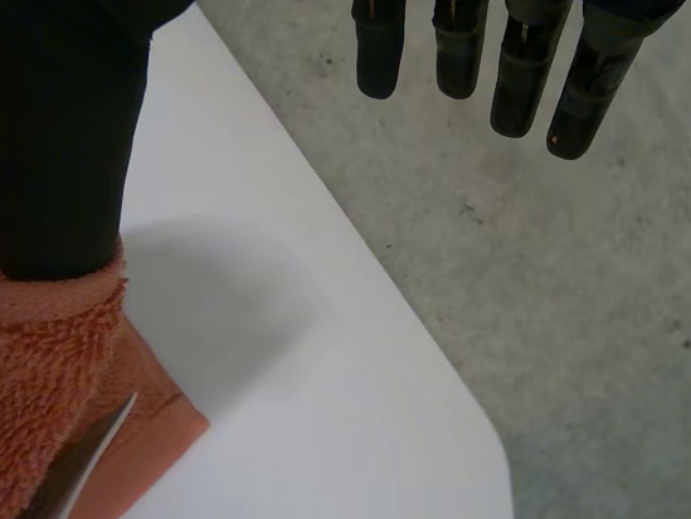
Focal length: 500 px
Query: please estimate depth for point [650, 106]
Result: About 44 cm from the camera.
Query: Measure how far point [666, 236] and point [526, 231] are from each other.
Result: I'd say 13 cm.
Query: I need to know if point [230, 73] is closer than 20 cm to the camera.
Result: no
